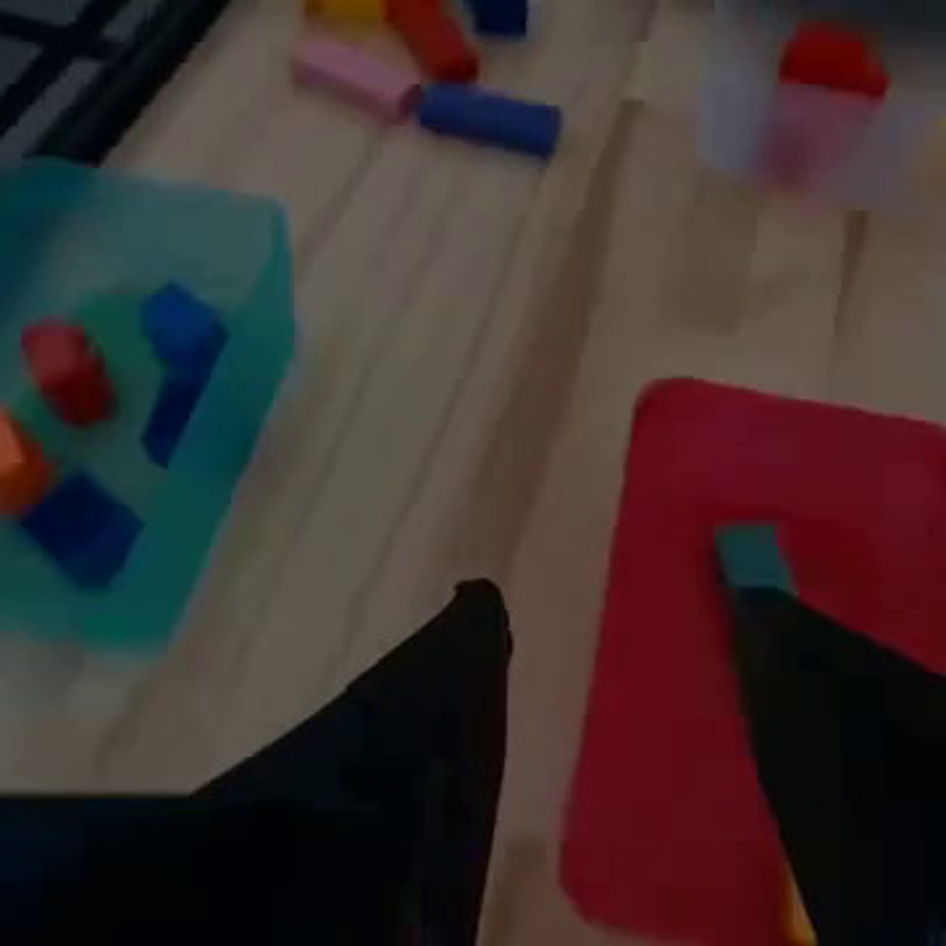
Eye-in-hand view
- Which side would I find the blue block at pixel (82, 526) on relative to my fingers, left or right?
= left
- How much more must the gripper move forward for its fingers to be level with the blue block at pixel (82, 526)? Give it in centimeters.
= 19.8
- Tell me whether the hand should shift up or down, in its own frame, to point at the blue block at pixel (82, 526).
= down
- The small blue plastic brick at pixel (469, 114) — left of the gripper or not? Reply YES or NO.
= YES
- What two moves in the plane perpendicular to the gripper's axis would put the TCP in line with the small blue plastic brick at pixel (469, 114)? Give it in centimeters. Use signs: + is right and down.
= [-5.7, -8.5]
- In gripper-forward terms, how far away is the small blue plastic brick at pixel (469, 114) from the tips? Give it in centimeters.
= 40.1
